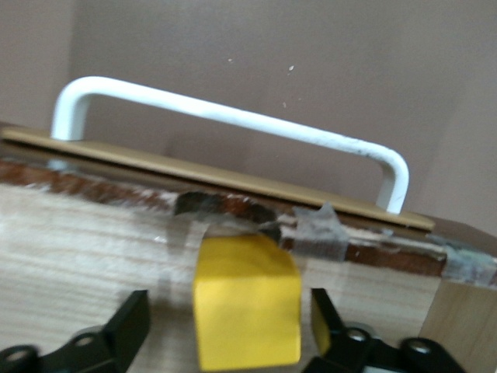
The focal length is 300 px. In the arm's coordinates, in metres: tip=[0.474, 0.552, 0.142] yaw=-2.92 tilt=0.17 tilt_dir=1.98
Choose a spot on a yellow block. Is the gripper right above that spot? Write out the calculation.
Yellow block: pixel (245, 299)
Going straight down, the gripper lands at: (230, 297)
Offset right in the image ≈ 0.007 m
Offset up in the image ≈ 0.019 m
Image right, in the arm's axes = (cos(yaw), sin(yaw)) = (cos(-2.92), sin(-2.92)) = (-0.976, -0.220)
Image up, in the arm's axes = (-sin(yaw), cos(yaw)) = (0.220, -0.976)
Move = offset right × image right + offset up × image up = 0.007 × (-0.976, -0.220) + 0.019 × (0.220, -0.976) = (-0.003, -0.020) m
New position = tip + move = (0.474, 0.552) + (-0.003, -0.020) = (0.471, 0.532) m
Length of the move = √((-0.003)² + (-0.020)²) = 0.02022 m
Lined up (within 0.02 m)? 0.02022 ≥ 0.02, so no
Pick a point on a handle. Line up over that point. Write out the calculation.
Handle: pixel (232, 116)
Going straight down, the gripper lands at: (230, 297)
Offset right in the image ≈ 0.003 m
Offset up in the image ≈ 0.096 m
Image right, in the arm's axes = (cos(yaw), sin(yaw)) = (cos(-2.92), sin(-2.92)) = (-0.976, -0.220)
Image up, in the arm's axes = (-sin(yaw), cos(yaw)) = (0.220, -0.976)
Move = offset right × image right + offset up × image up = 0.003 × (-0.976, -0.220) + 0.096 × (0.220, -0.976) = (0.018, -0.094) m
New position = tip + move = (0.474, 0.552) + (0.018, -0.094) = (0.492, 0.458) m
Length of the move = √(0.018² + (-0.094)²) = 0.096 m
Lined up to begin with (within 0.02 m)? 0.096 ≥ 0.02, so no
